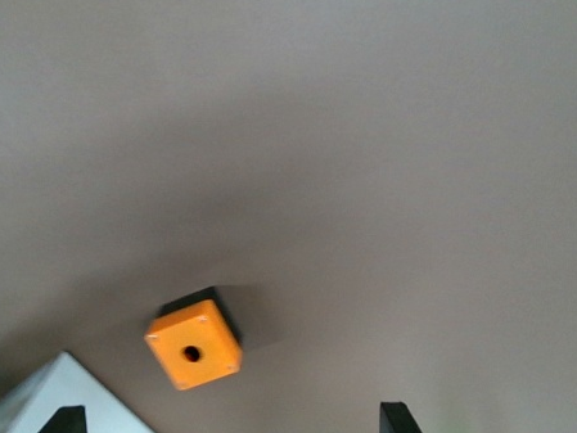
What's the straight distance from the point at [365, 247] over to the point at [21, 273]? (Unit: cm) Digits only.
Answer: 39.1
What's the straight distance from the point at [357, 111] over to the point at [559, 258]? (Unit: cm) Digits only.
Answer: 27.0
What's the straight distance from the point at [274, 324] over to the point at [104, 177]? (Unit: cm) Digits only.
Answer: 24.8
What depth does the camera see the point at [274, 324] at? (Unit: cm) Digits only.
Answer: 57.2
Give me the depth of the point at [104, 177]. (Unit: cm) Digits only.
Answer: 51.3
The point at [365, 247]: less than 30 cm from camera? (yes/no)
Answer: no
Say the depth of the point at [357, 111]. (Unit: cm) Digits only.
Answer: 48.5
